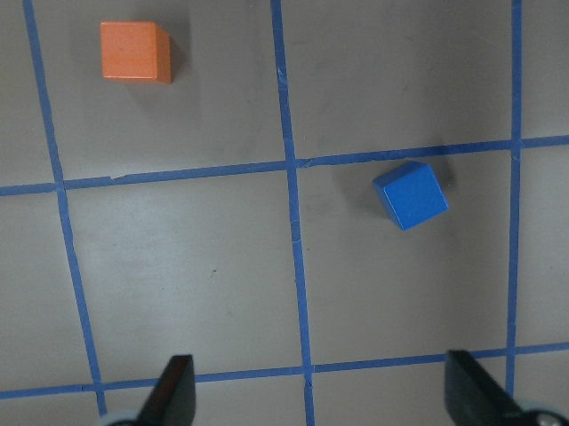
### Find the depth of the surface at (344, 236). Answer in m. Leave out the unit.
0.451

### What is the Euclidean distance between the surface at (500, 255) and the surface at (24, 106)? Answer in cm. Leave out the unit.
53.0

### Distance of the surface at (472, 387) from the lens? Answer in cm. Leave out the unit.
12.3

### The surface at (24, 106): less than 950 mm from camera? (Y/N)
Y.

